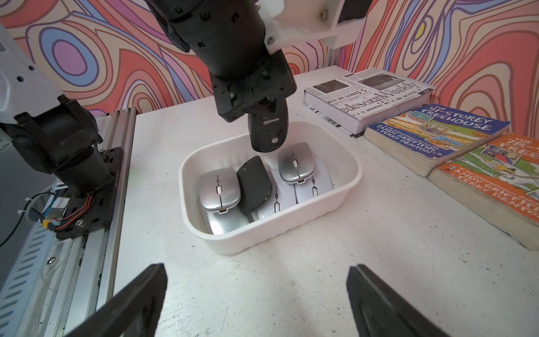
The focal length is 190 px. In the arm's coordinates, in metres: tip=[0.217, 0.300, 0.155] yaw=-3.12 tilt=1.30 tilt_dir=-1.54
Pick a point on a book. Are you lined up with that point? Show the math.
Book: pixel (429, 135)
Going straight down, the gripper lands at: (264, 335)
Offset right in the image: about 0.310 m
Offset up in the image: about 0.263 m
Image right, in the arm's axes = (cos(yaw), sin(yaw)) = (cos(-3.12), sin(-3.12)) = (-1.000, -0.022)
Image up, in the arm's axes = (-sin(yaw), cos(yaw)) = (0.022, -1.000)
Move = offset right * image right + offset up * image up = 0.310 * (-1.000, -0.022) + 0.263 * (0.022, -1.000) = (-0.304, -0.270) m
Target = tip + move = (0.217, 0.300) + (-0.304, -0.270) = (-0.087, 0.030) m
Length of the move = sqrt((-0.304)^2 + (-0.270)^2) = 0.407 m
Lined up (within 0.02 m)? 0.407 >= 0.02, so no
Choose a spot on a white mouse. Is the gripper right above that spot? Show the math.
White mouse: pixel (317, 185)
Going straight down, the gripper lands at: (264, 335)
Offset right in the image: about 0.083 m
Offset up in the image: about 0.163 m
Image right, in the arm's axes = (cos(yaw), sin(yaw)) = (cos(-3.12), sin(-3.12)) = (-1.000, -0.022)
Image up, in the arm's axes = (-sin(yaw), cos(yaw)) = (0.022, -1.000)
Move = offset right * image right + offset up * image up = 0.083 * (-1.000, -0.022) + 0.163 * (0.022, -1.000) = (-0.079, -0.165) m
Target = tip + move = (0.217, 0.300) + (-0.079, -0.165) = (0.138, 0.135) m
Length of the move = sqrt((-0.079)^2 + (-0.165)^2) = 0.183 m
Lined up (within 0.02 m)? 0.183 >= 0.02, so no
